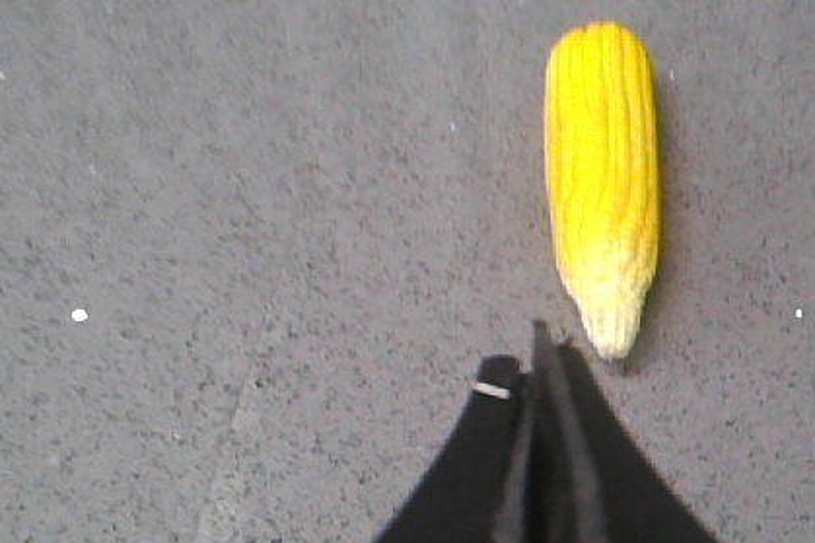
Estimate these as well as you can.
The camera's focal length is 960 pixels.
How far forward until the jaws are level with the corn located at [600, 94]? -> roughly 31.2 cm
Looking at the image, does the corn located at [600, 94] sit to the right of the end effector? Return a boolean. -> true
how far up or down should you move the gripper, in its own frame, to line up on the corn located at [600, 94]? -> 4.9 cm down
